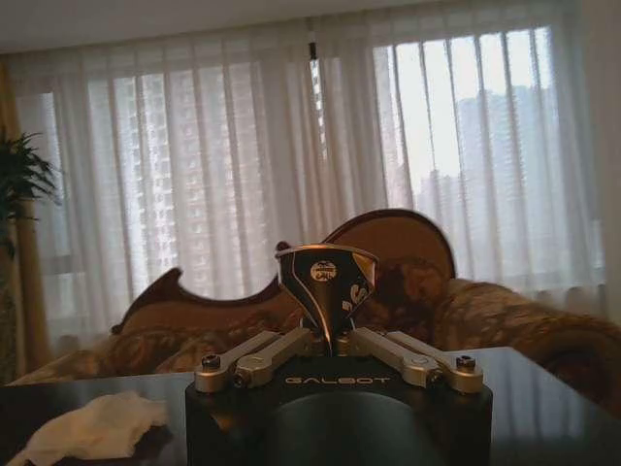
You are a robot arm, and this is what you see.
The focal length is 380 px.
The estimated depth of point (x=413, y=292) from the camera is 1.52 m.
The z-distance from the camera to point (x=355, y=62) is 2.45 m.
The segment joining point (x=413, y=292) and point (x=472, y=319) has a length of 0.31 m.
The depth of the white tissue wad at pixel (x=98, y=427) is 0.41 m.
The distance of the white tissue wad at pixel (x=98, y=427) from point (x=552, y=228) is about 2.67 m.
